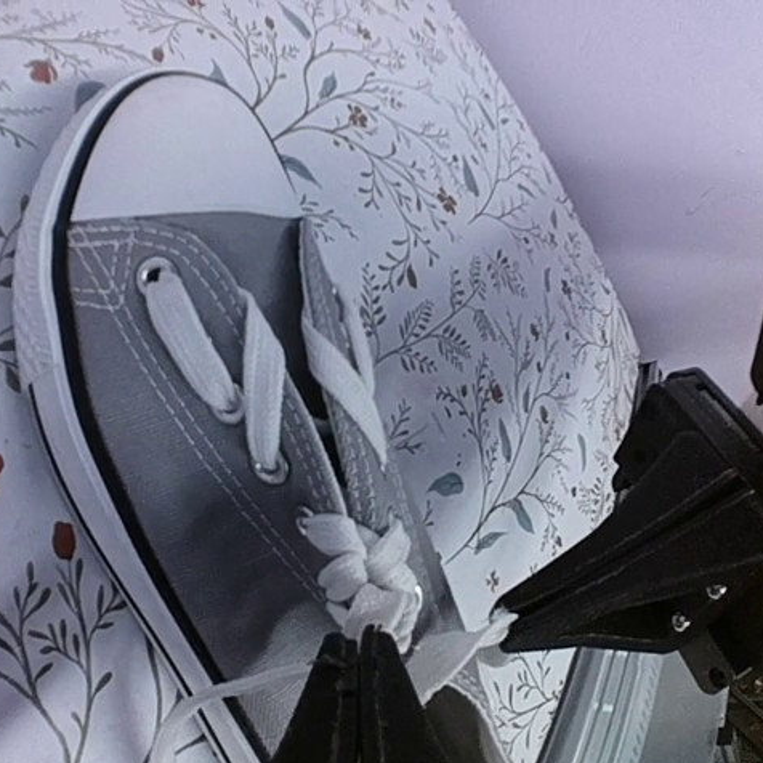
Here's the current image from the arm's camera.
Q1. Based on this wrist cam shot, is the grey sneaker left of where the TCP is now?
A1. yes

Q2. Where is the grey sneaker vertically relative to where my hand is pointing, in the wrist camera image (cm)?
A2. You need 3.8 cm up.

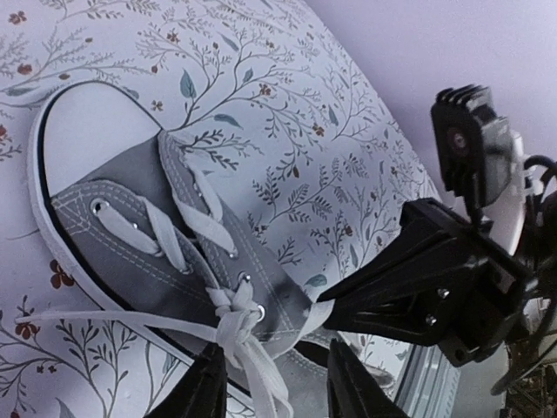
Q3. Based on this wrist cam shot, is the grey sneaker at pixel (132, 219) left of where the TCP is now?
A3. yes

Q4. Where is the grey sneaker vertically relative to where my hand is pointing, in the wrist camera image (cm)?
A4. You need 3.0 cm up.

